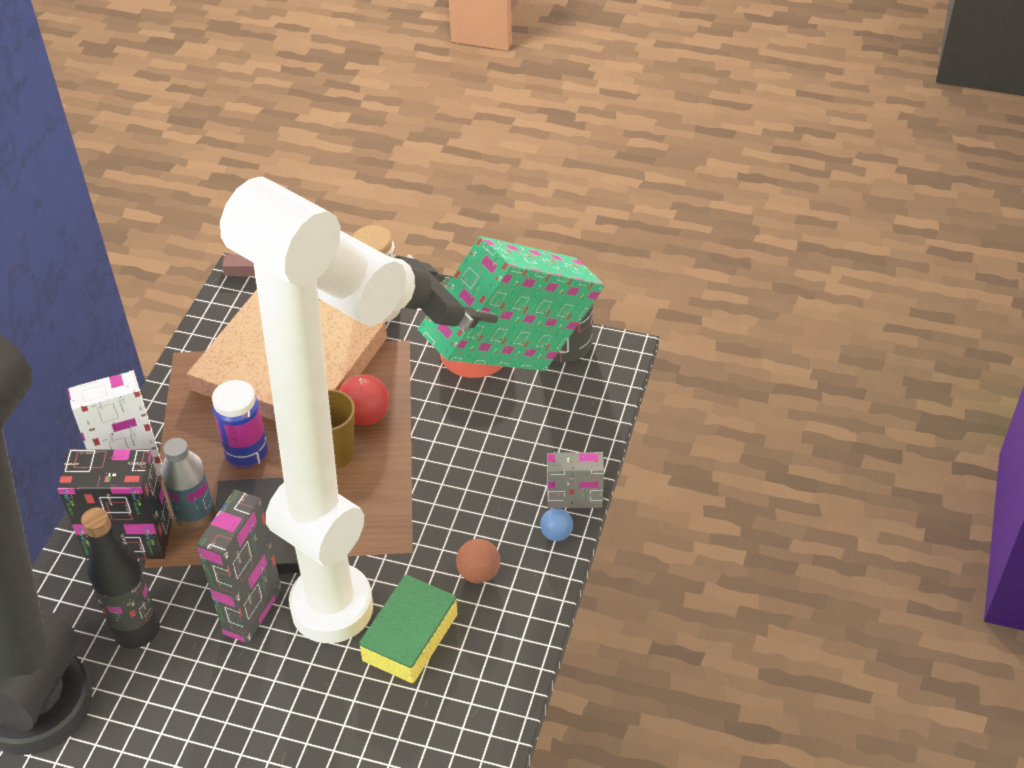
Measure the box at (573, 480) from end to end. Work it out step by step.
Physical span ≈ 7.3 cm
Endpoints: (547, 480), (603, 480)
Apparent span = 603 − 547 = 56 px
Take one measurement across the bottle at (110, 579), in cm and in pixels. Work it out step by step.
Physical span ≈ 5.8 cm
Endpoints: (92, 586), (140, 569)
Apparent span = √((140 − 92)² + (586 − 569)²) = 51 px
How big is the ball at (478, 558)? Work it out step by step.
Physical span ≈ 5.4 cm
Endpoints: (478, 539), (478, 582)
Apparent span = 582 − 539 = 43 px
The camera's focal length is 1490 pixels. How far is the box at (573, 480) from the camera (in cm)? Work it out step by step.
Depth = focal length × physical span / apparent span = 1490 × 7.3 / 56 = 194.2 cm
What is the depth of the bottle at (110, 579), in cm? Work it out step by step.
Depth = focal length × physical span / apparent span = 1490 × 5.8 / 51 = 169.5 cm
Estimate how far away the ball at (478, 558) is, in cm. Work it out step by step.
Depth = focal length × physical span / apparent span = 1490 × 5.4 / 43 = 187.1 cm
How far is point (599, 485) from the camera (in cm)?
196.0
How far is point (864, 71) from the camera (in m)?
3.671
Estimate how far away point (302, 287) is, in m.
1.464
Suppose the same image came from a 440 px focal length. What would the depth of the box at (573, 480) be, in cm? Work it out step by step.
Depth = focal length × physical span / apparent span = 440 × 7.3 / 56 = 57.4 cm
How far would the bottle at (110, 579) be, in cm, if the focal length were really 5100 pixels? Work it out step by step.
Depth = focal length × physical span / apparent span = 5100 × 5.8 / 51 = 580.0 cm
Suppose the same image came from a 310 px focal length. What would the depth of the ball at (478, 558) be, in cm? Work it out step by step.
Depth = focal length × physical span / apparent span = 310 × 5.4 / 43 = 38.9 cm
